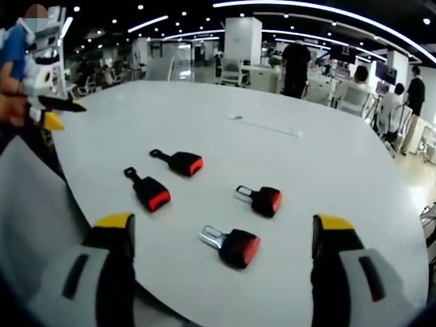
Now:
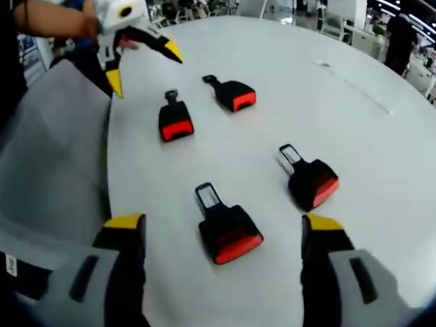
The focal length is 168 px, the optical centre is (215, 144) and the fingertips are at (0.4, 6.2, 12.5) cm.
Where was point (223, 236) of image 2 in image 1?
[237, 249]
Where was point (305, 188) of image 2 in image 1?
[265, 205]
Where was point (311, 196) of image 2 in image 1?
[271, 208]
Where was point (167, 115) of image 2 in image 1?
[146, 191]
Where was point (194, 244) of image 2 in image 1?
[219, 266]
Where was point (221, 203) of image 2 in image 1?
[221, 233]
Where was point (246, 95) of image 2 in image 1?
[196, 161]
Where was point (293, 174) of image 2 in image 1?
[252, 202]
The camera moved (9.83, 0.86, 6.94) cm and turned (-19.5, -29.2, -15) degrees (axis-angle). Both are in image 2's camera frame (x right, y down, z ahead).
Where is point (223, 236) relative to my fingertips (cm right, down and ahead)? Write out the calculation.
Match in image 1: (237, 249)
Lens distortion: significant, but it mostly cancels in the depth
Corrected for the turn = (237, 249) rotated by (19.5, 29.2, 15) degrees = (303, 205)
Shift in x = 303 - 223 = 80 px
Pixels from centre = 303 - 215 = 88 px
Depth = (focal length * move right - pixels from centre * move ahead) / shift = (168 * 9.83 - 88 * 6.94) / 80 = (1651.44 - 610.72) / 80 = 1040.72 / 80 = 13.0 cm
Right of the camera: about 0.7 cm
Down from the camera: about 8.0 cm
Offset = (right, down, depth) - fingertips = (0.7, 8.0, 13.0) - (0.4, 6.2, 12.5) = (0.3, 1.8, 0.5) cm
Between the fingers? no
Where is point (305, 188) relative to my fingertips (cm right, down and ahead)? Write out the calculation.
Match in image 1: (265, 205)
Lens distortion: too large to triangulate
Depth: about 15.4 cm
Right of the camera: about 9.3 cm
Down from the camera: about 4.6 cm
Offset = (right, down, depth) - fingertips = (9.3, 4.6, 15.4) - (0.4, 6.2, 12.5) = (8.9, -1.6, 2.9) cm
Between the fingers? no
